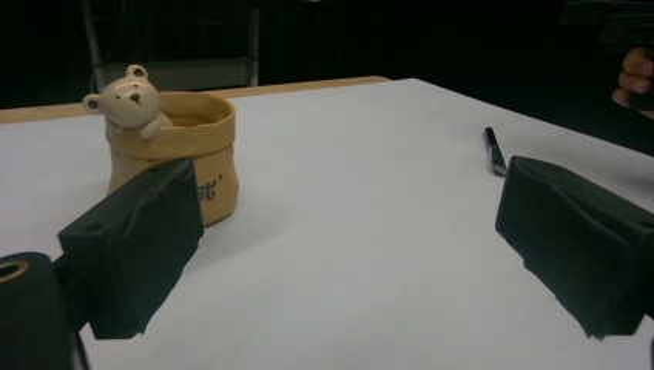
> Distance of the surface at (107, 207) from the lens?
I'd say 2.6 in.
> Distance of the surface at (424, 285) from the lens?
I'd say 8.5 in.
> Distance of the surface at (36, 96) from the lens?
I'd say 63.7 in.
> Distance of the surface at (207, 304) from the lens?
I'd say 7.2 in.
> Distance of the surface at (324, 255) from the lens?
I'd say 9.0 in.
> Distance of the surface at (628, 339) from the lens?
I'd say 7.9 in.
